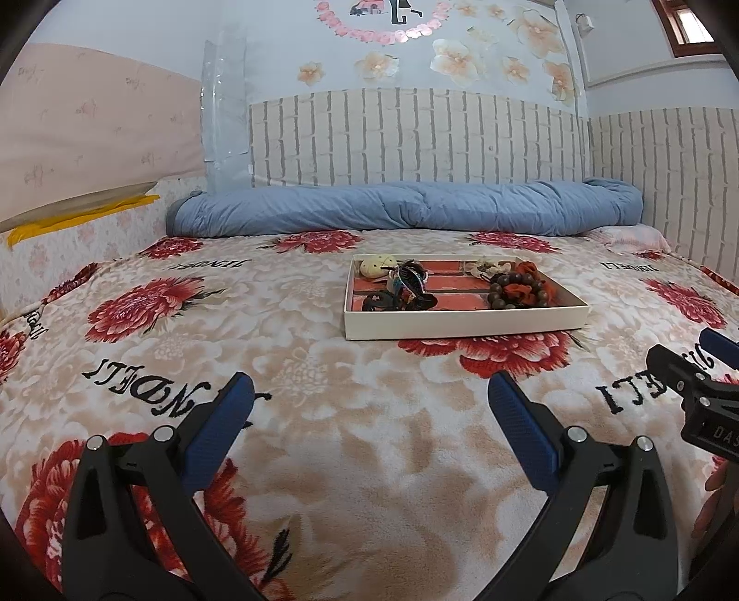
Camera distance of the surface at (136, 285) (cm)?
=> 51.0 cm
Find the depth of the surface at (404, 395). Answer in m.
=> 0.236 m
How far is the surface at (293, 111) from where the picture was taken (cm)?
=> 113.8 cm
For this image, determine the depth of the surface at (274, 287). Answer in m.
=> 0.463 m
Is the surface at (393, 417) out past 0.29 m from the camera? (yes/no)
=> no
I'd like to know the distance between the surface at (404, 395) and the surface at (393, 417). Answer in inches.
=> 1.2 in
